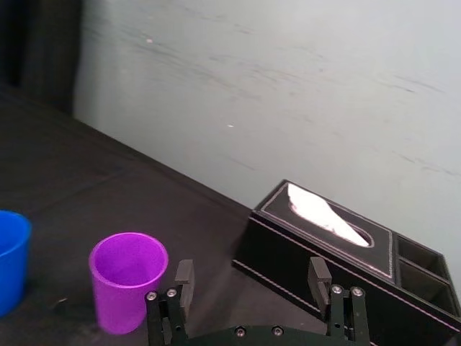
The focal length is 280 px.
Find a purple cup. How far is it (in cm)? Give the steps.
Location: (129, 279)
Edge pixels: (125, 233), (138, 326)
Size in pixels = √((138 - 125)² + (326 - 233)²) = 94 px
True size ≈ 9.2 cm
Distance = focal length · true size / size in pixels = 280 · 9.2 / 94 = 27.4 cm
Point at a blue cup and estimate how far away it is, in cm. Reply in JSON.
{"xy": [11, 259], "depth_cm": 22.8}
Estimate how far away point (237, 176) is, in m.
0.828
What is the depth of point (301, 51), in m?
0.646
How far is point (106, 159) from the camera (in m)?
0.538
